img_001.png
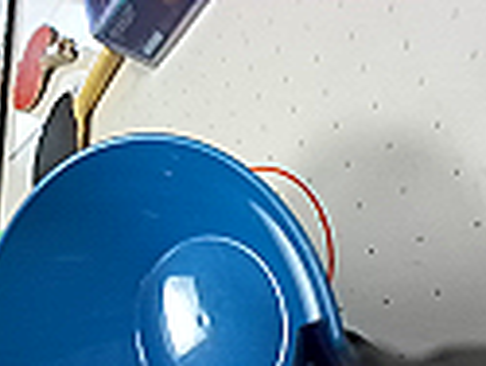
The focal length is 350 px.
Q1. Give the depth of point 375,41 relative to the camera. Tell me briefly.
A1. 18 centimetres, roughly.

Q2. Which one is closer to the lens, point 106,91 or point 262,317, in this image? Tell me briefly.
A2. Should be point 262,317.

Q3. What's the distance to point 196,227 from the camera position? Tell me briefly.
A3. 16 centimetres from the camera.

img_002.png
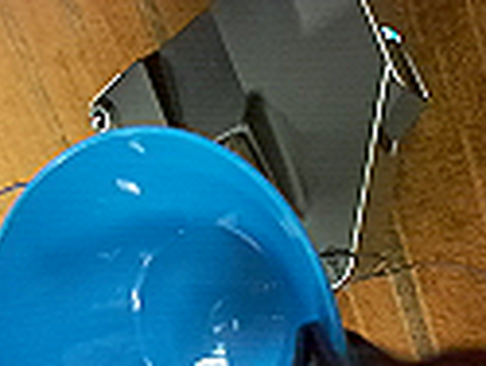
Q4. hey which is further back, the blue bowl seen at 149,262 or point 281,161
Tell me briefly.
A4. Point 281,161, I'd say.

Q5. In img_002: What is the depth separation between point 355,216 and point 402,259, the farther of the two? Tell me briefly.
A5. Looks like 29 centimetres.

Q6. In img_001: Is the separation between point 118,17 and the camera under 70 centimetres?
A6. yep

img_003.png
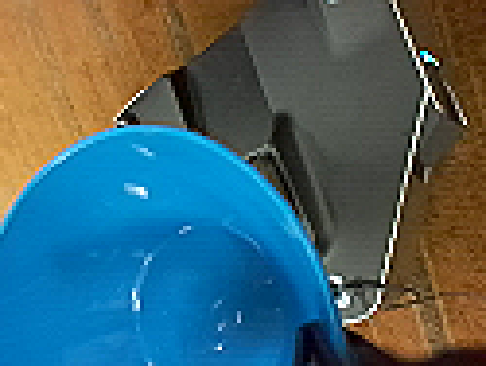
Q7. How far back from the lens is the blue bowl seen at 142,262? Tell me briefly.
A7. Estimated at 19 centimetres.

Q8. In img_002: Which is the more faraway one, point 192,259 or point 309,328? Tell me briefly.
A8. That's point 192,259.

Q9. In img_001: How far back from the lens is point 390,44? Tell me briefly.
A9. 18 centimetres.

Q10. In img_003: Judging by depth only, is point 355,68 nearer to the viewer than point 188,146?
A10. nope

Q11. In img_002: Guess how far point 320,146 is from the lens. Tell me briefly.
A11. It's 53 centimetres away.

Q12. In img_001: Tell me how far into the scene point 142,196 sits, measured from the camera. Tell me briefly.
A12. Maybe 16 centimetres.

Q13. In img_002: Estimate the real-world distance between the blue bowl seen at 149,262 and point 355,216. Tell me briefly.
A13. That's roughly 39 centimetres.

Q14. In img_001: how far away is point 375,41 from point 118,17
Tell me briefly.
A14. That's roughly 20 centimetres.

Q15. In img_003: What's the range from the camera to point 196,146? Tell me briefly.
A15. Close to 14 centimetres.

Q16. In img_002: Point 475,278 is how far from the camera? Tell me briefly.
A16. Maybe 74 centimetres.

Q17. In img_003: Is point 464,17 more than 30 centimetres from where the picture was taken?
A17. yep

